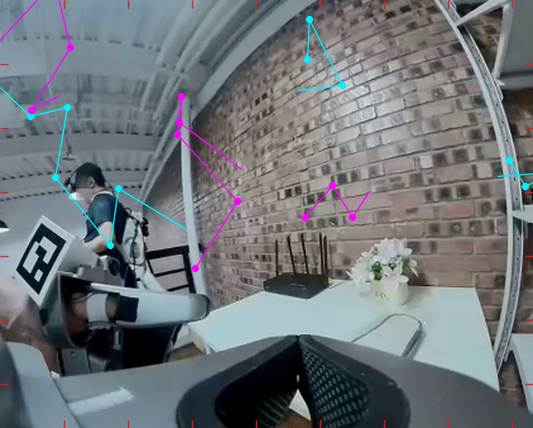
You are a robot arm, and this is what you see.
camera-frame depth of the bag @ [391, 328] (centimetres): 30.0
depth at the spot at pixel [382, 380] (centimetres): 3.9
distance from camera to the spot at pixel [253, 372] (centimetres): 5.8
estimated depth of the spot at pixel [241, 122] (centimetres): 137.6
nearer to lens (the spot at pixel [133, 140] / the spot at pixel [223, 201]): spot at pixel [223, 201]
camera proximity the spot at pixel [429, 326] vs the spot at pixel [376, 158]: spot at pixel [429, 326]
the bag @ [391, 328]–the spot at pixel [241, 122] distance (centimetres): 148.2
